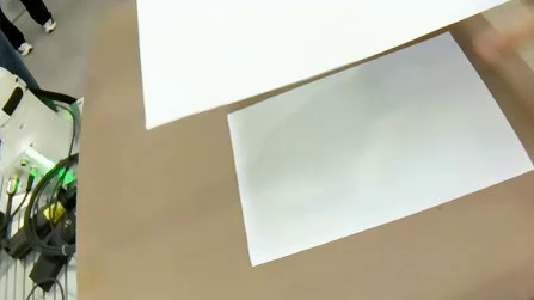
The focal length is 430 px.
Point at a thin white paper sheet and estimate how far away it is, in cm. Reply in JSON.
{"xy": [400, 134], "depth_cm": 44.3}
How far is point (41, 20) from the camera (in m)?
3.04
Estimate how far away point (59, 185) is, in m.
0.76
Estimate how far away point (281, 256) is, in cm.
41.8
